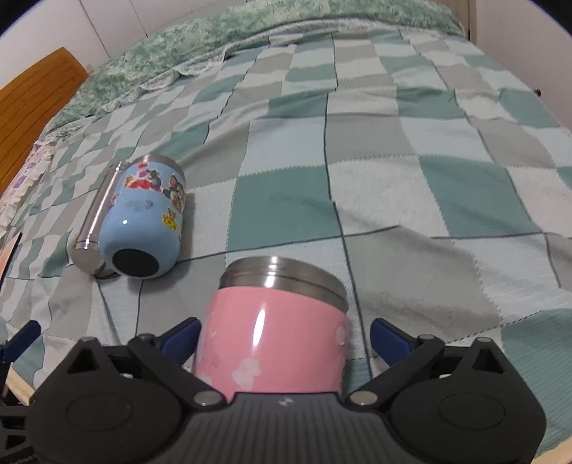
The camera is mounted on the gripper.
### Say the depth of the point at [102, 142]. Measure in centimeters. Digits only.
55.6

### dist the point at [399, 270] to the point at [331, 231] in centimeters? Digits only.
6.6

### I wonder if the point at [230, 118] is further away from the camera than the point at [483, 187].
Yep

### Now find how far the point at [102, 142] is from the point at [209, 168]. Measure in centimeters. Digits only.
52.7

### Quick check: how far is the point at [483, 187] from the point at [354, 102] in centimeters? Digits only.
21.0

